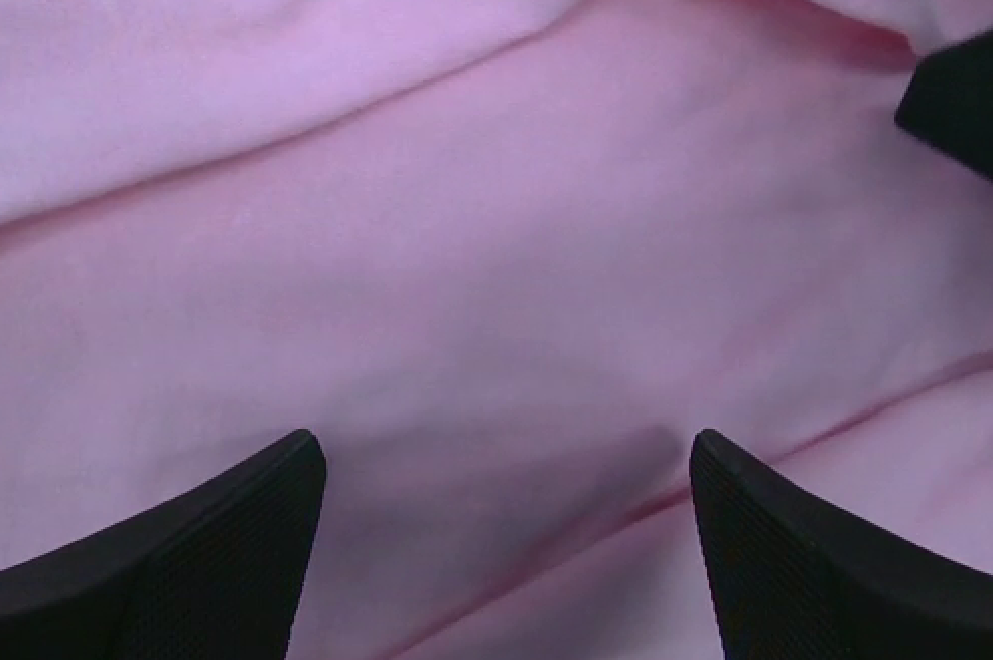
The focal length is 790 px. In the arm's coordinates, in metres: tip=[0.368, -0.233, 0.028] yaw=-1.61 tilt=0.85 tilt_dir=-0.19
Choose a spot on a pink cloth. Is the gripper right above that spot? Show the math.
Pink cloth: pixel (500, 174)
Spot straight below the gripper: (495, 442)
Offset right in the picture ≈ 0.001 m
Offset up in the picture ≈ 0.053 m
Picture right, in the arm's axes = (cos(yaw), sin(yaw)) = (cos(-1.61), sin(-1.61)) = (-0.039, -0.999)
Picture up, in the arm's axes = (-sin(yaw), cos(yaw)) = (0.999, -0.039)
Move = offset right · picture right + offset up · picture up = 0.001 · (-0.039, -0.999) + 0.053 · (0.999, -0.039) = (0.053, -0.003) m
New position = tip + move = (0.368, -0.233) + (0.053, -0.003) = (0.421, -0.236) m
Length of the move = √(0.053² + (-0.003)²) = 0.053 m
Lined up (within 0.02 m)? 0.053 ≥ 0.02, so no
